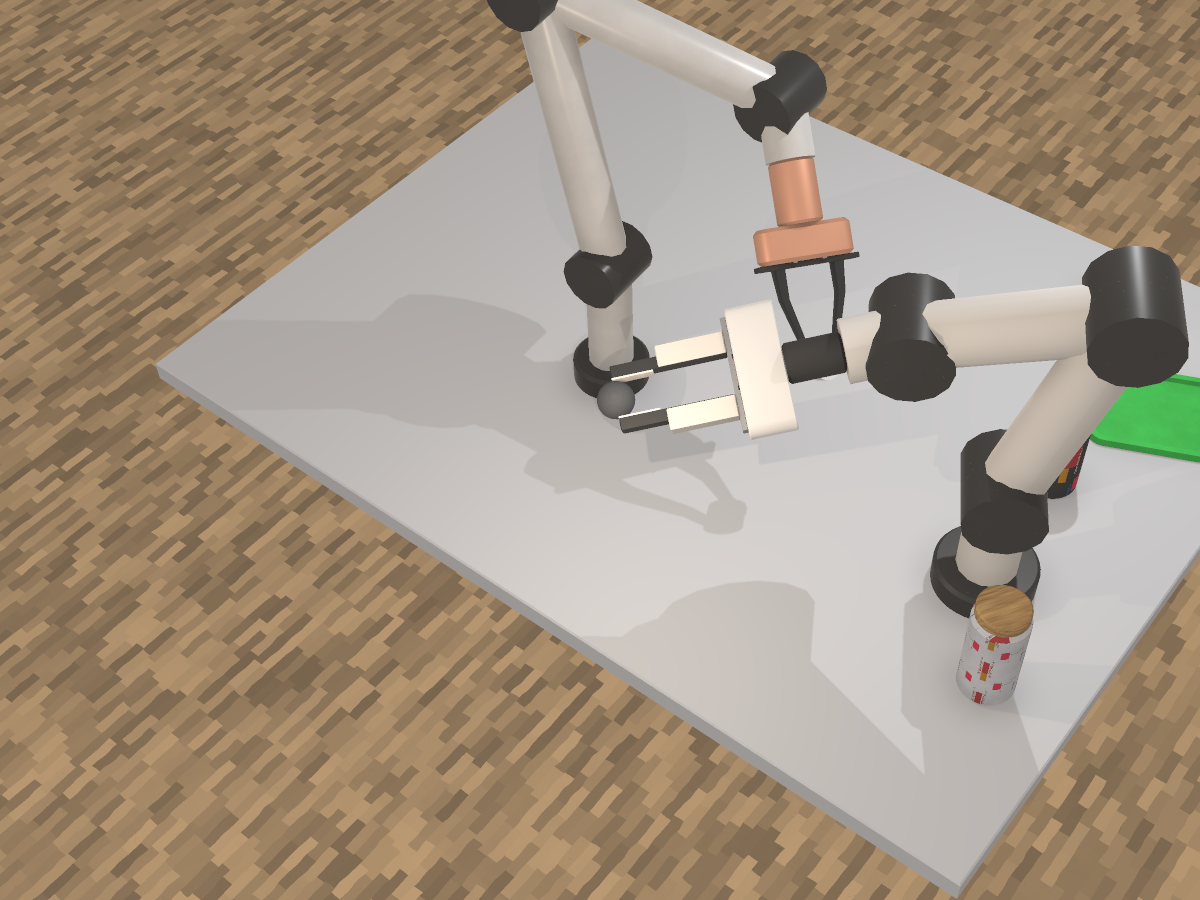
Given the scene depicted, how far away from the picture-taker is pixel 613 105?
8.047ft

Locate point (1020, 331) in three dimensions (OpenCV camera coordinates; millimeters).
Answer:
(399, -113, 1569)

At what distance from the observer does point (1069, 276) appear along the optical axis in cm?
217.8

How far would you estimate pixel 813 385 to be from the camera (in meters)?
2.06

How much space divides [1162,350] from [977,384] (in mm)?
563

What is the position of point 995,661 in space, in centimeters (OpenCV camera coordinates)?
(40.1, 21.5, 167.7)

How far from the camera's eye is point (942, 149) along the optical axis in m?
3.55

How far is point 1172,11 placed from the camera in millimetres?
3862

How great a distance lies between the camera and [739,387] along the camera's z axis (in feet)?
5.53

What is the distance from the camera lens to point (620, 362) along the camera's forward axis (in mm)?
2030

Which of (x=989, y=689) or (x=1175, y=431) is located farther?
(x=1175, y=431)

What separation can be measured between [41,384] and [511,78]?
1279 millimetres

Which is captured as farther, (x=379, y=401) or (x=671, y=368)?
(x=379, y=401)

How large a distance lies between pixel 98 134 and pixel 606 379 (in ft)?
6.82

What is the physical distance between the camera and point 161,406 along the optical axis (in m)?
3.11

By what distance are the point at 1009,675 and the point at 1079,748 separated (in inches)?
37.43

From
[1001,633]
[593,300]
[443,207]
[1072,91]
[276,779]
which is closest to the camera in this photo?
[1001,633]

